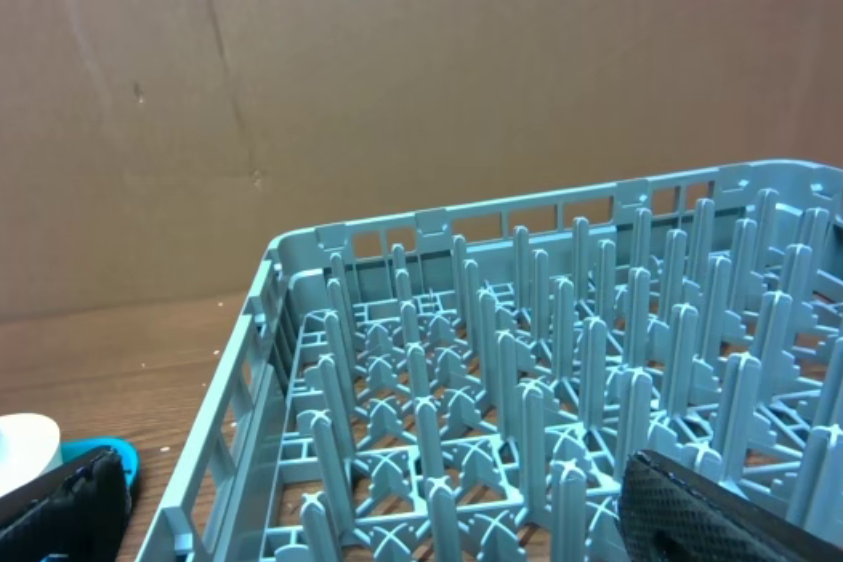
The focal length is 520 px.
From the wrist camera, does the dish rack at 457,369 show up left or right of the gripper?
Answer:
right
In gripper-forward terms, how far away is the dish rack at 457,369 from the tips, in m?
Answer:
0.270
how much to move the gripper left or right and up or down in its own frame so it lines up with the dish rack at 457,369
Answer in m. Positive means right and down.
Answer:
0.064, 0.155
